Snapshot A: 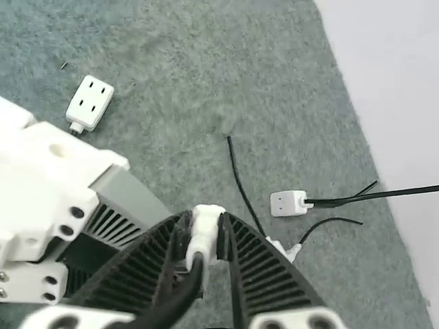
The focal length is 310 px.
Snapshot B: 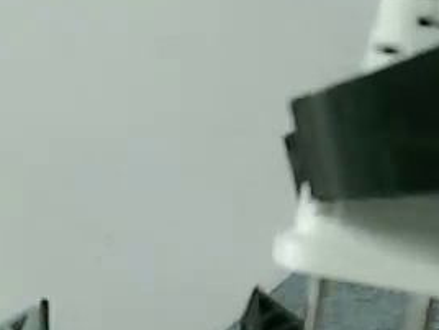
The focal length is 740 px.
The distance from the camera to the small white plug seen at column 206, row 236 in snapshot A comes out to one hundred nineteen millimetres.
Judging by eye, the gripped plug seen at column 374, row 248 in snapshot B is one hundred three millimetres from the camera.
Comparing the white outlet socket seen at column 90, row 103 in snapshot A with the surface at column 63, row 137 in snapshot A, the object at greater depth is the white outlet socket seen at column 90, row 103 in snapshot A.
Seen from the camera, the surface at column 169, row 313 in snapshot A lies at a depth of seventy-five millimetres.
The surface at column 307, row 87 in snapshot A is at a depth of four hundred seventy-two millimetres.
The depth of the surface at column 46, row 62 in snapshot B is five hundred sixty-nine millimetres.
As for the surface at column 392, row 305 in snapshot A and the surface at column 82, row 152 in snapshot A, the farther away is the surface at column 392, row 305 in snapshot A.
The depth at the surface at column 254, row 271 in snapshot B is six hundred seventy-four millimetres.
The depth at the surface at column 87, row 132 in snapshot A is three hundred seventeen millimetres.
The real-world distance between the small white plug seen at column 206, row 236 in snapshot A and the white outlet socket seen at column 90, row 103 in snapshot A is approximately two hundred forty-one millimetres.
